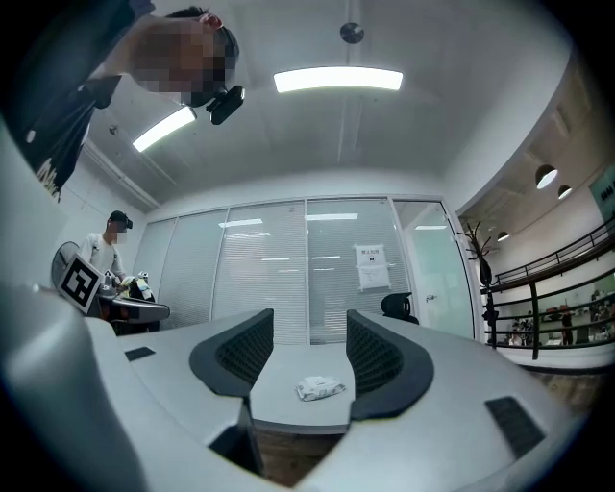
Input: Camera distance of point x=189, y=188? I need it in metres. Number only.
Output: 2.211
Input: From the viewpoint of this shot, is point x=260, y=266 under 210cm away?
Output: yes
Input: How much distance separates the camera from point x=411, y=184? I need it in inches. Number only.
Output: 70.0
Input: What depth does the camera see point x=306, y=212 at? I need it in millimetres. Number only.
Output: 1737
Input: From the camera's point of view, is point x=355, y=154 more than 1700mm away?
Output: yes
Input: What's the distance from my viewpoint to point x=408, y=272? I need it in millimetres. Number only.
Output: 1355
